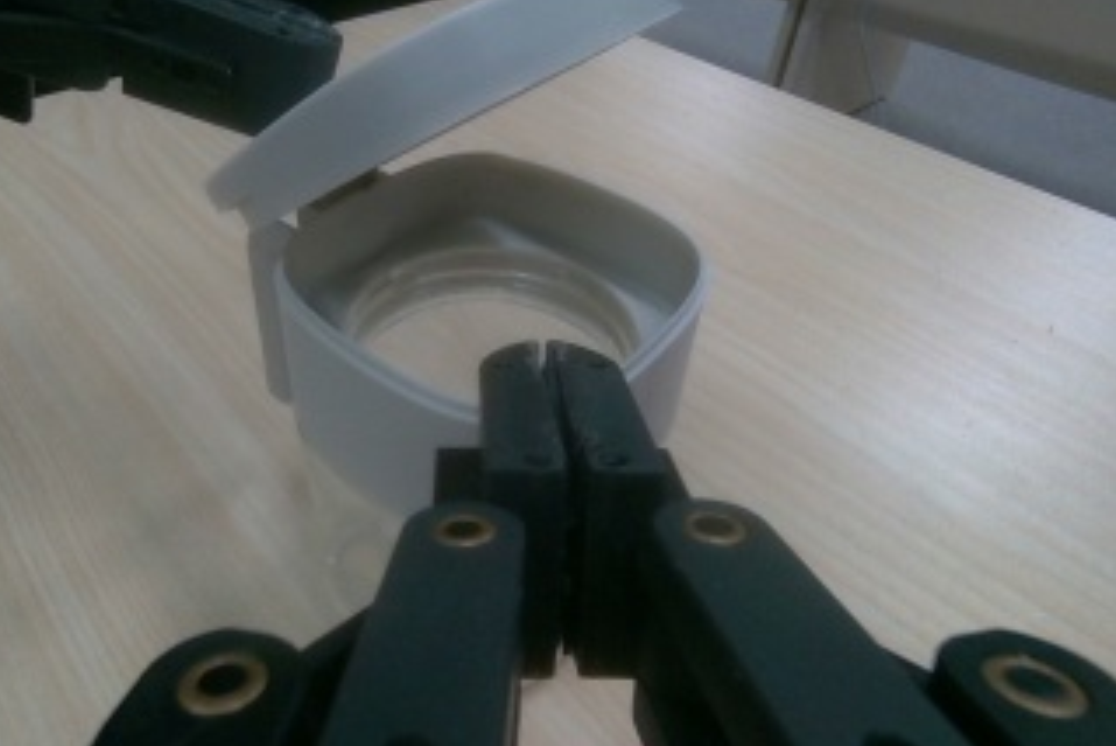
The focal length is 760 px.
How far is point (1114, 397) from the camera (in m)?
0.28
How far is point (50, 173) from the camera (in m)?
0.37
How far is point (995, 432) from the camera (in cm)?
26.1
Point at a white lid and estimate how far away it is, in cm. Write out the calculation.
Position in the image: (530, 29)
Opposite edges: (415, 37), (458, 121)
Span in pixels = √((458 - 415)² + (121 - 37)²) = 94 px
Physical span ≈ 1.2 cm
Depth = focal length × physical span / span in pixels = 760 × 1.2 / 94 = 9.7 cm
